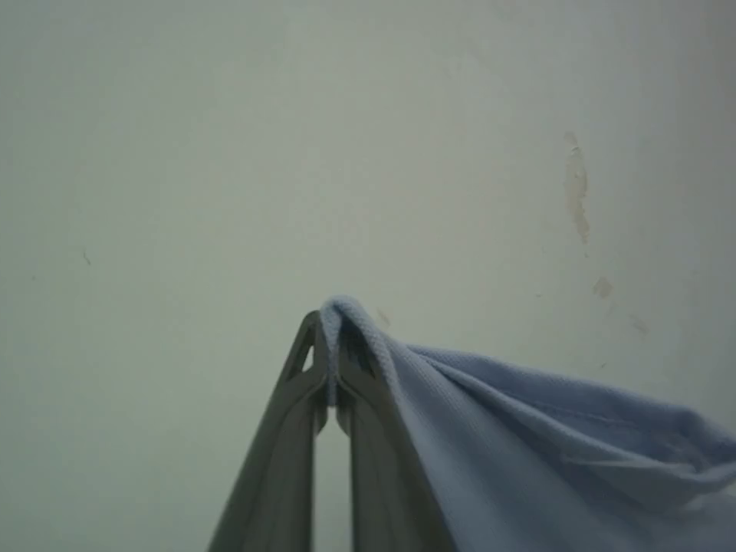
Operator: Could you figure out which of the surface at (483, 100) and the surface at (127, 455) is farther away?
Robot: surface at (483, 100)
Operator: Judging from the image, how far is the surface at (137, 424) from the surface at (96, 466), in centimetres? Round it. Number only.
Robot: 3
Operator: In terms of distance to the camera, which is greater: the surface at (650, 369) or the surface at (96, 466)?
Robot: surface at (650, 369)
Operator: Is the gap between the camera and the surface at (137, 424) smaller than 10 cm?
Robot: no
Operator: How far apart, point to point, are the surface at (469, 344) and the surface at (27, 321), in centimetres? Round it. Number only.
Robot: 28
Operator: Can you tell how far the surface at (469, 344) is from the camera, in centimetres? Round it. Number only.
Robot: 26
